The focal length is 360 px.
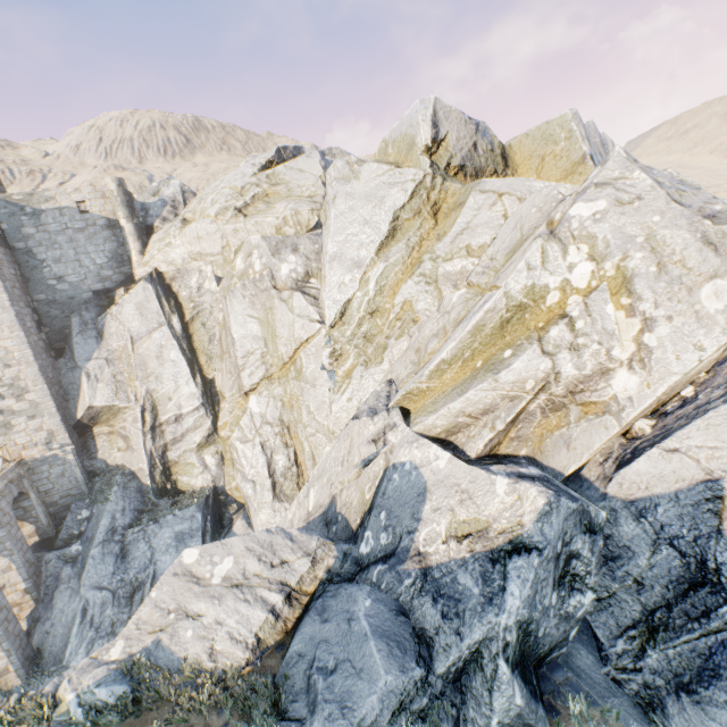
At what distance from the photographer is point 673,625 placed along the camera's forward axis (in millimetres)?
4930

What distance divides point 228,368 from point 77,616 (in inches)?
516

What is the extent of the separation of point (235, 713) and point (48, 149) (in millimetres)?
112243

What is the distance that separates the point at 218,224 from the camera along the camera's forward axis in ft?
68.7

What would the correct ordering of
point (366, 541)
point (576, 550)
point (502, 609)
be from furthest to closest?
point (366, 541), point (576, 550), point (502, 609)

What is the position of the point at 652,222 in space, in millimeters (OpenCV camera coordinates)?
(5682, -2780, 7145)

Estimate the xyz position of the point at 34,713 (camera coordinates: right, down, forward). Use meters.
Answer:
(-5.49, 5.85, 6.07)

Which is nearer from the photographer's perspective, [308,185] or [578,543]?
[578,543]

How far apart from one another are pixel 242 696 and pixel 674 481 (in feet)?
24.3

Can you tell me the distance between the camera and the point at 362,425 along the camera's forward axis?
1034cm

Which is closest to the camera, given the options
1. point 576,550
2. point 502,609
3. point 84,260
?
point 502,609

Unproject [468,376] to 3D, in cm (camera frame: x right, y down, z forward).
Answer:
(246, 31, 852)

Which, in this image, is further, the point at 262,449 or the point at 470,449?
the point at 262,449

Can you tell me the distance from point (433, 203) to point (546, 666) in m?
14.6

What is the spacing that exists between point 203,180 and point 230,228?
4281 cm

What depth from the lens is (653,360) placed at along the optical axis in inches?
236

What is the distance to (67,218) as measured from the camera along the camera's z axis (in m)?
21.8

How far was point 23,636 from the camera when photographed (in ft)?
53.8

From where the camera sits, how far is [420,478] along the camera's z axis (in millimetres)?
7465

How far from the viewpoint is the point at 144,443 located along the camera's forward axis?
2031 cm

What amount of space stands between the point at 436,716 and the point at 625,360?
20.1 feet

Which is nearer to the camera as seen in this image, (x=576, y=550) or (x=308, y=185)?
(x=576, y=550)

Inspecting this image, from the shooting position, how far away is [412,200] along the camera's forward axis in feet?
48.6
